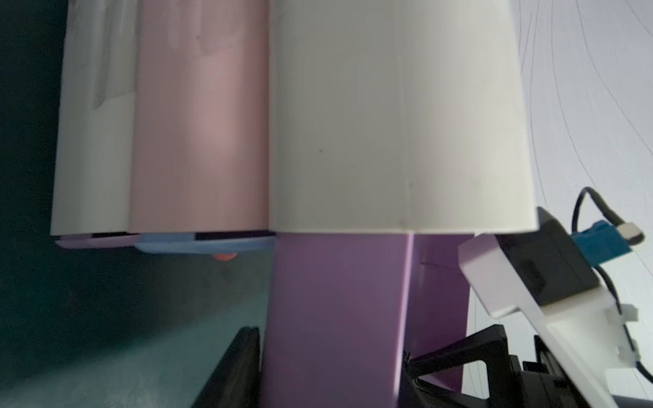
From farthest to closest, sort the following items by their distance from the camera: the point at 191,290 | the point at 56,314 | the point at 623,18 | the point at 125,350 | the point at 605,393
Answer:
the point at 623,18 → the point at 191,290 → the point at 125,350 → the point at 56,314 → the point at 605,393

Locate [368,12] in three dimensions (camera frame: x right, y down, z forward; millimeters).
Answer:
(9, -37, 59)

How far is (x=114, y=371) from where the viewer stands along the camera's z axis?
183mm

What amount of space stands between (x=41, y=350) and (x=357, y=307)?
0.18 m

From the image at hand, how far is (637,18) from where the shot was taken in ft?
1.83

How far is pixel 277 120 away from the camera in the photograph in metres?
0.07

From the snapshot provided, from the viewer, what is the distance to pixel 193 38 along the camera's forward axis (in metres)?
0.07

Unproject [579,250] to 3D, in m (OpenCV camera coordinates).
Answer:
(0.112, 0.019, 0.140)

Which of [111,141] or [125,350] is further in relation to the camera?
[125,350]

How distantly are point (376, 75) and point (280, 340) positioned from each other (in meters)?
0.06

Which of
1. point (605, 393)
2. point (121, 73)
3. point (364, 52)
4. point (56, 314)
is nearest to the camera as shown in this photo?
point (364, 52)

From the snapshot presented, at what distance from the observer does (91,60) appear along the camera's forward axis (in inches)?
3.80

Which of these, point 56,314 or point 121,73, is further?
point 56,314

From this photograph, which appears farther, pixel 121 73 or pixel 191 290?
pixel 191 290

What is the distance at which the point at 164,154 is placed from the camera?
0.08 meters

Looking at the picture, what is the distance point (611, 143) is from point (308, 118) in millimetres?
749

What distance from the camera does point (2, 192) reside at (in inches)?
5.48

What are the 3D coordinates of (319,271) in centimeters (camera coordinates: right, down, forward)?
(-0.2, 1.3, 6.5)

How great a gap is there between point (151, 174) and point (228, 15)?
4.5 centimetres

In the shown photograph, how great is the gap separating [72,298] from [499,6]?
0.22 m

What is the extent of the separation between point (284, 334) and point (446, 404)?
21.1 cm

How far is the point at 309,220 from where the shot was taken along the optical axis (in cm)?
6.4

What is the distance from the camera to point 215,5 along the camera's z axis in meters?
0.07
